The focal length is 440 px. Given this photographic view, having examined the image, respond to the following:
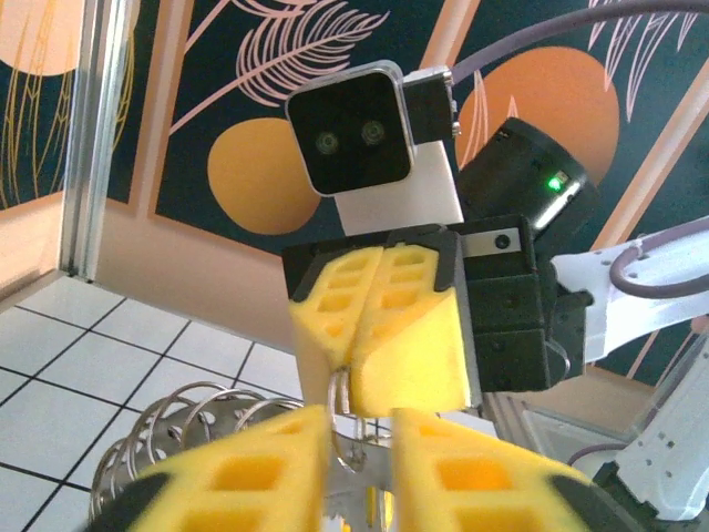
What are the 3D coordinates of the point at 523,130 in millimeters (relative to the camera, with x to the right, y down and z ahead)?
(90, -73, 229)

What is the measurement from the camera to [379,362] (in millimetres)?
103

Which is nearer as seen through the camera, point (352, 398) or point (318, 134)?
point (352, 398)

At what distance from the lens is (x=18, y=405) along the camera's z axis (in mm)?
438

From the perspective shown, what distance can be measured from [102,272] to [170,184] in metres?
0.202

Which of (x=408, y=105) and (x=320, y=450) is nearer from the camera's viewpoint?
(x=320, y=450)

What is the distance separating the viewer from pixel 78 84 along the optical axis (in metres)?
0.583

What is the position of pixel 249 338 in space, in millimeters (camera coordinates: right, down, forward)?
(-172, 117, 733)

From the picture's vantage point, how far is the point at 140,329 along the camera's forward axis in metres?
0.601

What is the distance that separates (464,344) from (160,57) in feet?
2.112

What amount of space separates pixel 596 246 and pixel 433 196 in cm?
60.2

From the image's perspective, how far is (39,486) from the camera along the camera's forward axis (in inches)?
14.93

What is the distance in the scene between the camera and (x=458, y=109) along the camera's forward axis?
607mm

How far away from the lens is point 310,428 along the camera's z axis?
8.0cm

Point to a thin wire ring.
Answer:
(338, 406)

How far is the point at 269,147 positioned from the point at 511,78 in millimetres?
350

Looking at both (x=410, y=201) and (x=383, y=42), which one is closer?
(x=410, y=201)

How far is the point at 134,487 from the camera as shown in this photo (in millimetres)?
61
